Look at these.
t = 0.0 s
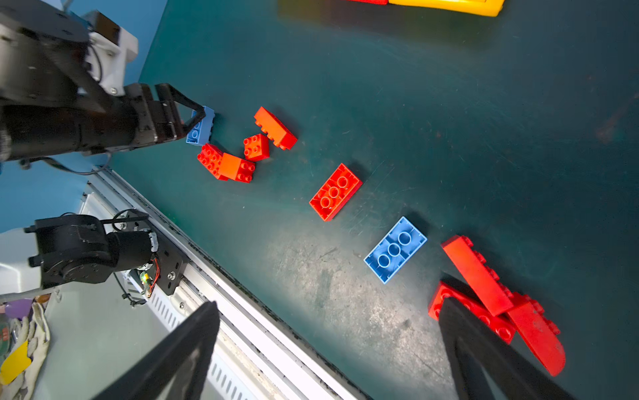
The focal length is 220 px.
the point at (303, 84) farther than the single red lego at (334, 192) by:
5 centimetres
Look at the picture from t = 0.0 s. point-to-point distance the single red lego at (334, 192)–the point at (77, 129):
28 centimetres
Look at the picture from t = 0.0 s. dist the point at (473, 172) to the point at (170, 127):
36 centimetres
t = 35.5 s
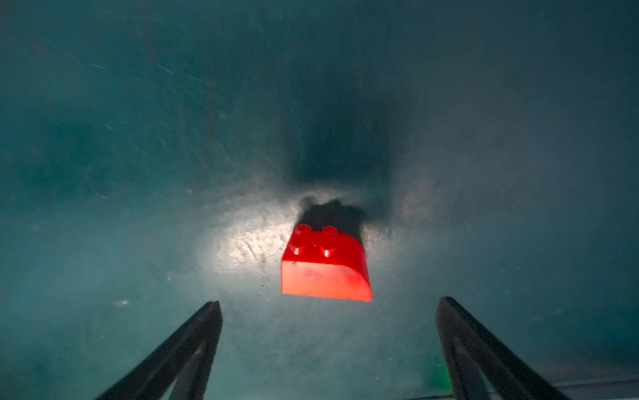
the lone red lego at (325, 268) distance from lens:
11 centimetres
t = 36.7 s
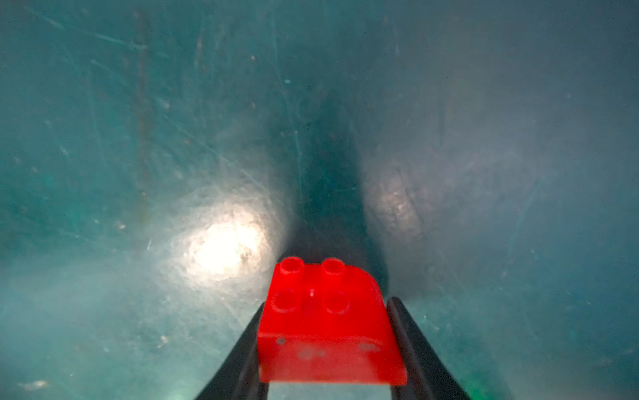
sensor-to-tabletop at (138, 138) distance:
8 centimetres
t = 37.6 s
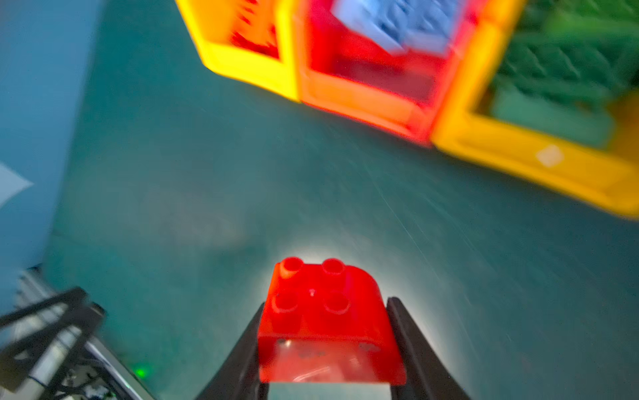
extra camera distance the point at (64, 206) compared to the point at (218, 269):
11 centimetres
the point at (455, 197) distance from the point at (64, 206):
59 centimetres
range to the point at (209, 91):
28 centimetres
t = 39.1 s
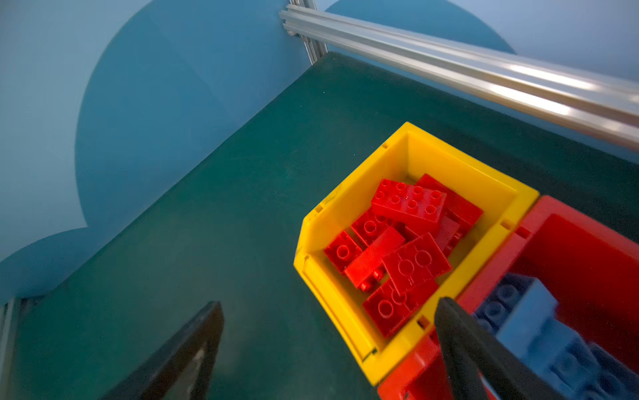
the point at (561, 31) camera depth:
21 centimetres
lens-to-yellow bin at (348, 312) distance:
20 centimetres
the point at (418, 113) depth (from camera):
34 centimetres
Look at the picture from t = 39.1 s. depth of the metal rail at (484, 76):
24 centimetres
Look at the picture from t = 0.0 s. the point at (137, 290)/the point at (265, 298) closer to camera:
the point at (265, 298)
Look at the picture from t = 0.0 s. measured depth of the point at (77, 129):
22 centimetres
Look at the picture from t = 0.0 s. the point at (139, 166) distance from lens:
48 centimetres
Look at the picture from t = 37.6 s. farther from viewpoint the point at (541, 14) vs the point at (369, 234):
the point at (369, 234)
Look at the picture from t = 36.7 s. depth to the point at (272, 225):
9 centimetres
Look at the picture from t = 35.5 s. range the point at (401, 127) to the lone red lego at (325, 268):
8 centimetres
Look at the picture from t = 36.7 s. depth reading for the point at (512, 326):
11 centimetres
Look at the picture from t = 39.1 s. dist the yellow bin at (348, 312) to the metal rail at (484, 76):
26 centimetres
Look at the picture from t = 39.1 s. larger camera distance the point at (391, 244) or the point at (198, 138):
the point at (198, 138)
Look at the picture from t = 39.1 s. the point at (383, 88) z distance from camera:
39 centimetres
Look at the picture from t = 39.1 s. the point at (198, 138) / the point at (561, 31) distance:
51 centimetres
